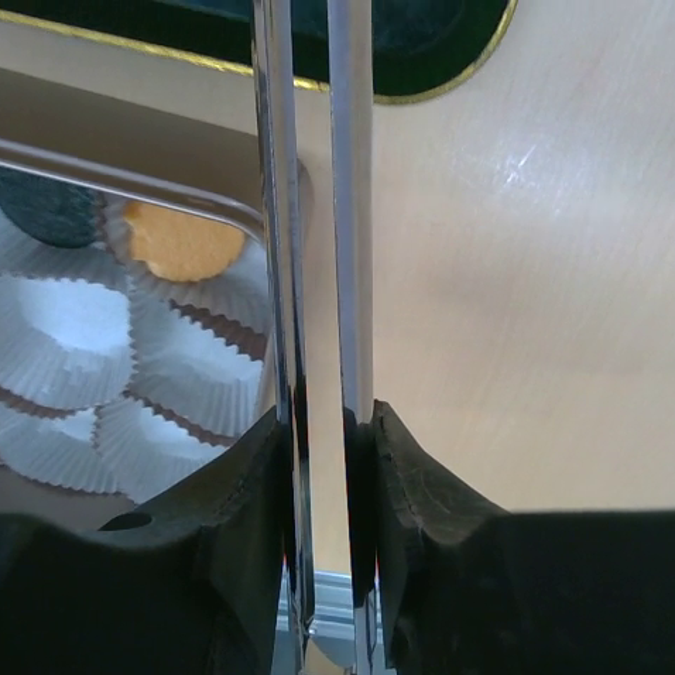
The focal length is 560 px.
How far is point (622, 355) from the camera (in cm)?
24.1
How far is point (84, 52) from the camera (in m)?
0.181
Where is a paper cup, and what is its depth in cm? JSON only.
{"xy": [48, 339], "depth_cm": 25.3}
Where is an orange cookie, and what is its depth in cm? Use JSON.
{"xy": [184, 247], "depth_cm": 19.9}
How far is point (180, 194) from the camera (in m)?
0.152
